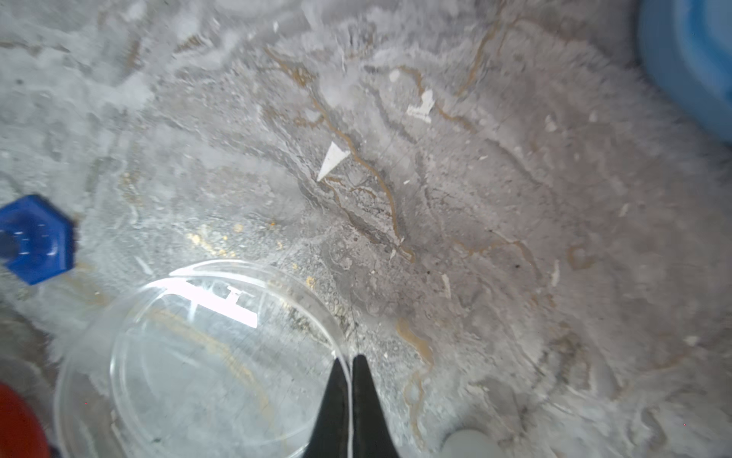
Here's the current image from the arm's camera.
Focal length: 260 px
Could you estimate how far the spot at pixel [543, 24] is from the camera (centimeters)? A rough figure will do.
I'd say 11 centimetres.
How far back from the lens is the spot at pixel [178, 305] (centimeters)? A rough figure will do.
The spot at pixel [178, 305] sits about 14 centimetres away.
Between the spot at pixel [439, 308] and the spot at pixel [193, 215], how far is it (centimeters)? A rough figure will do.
It's about 13 centimetres.
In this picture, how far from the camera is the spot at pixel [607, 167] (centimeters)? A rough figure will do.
Estimated at 12 centimetres.
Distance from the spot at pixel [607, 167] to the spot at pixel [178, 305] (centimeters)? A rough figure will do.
Close to 22 centimetres.
